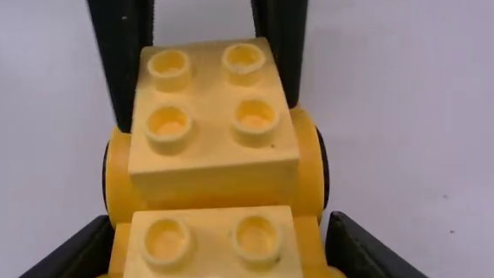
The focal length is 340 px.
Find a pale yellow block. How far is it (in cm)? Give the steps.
Position in the image: (188, 265)
Opposite edges: (126, 259), (299, 259)
Span in pixels = 299 - 126 = 173 px
True span ≈ 3.1 cm
Distance = focal length × true span / span in pixels = 340 × 3.1 / 173 = 6.1 cm
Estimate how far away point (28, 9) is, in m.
0.205
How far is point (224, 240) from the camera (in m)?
0.063
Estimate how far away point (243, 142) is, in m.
0.066
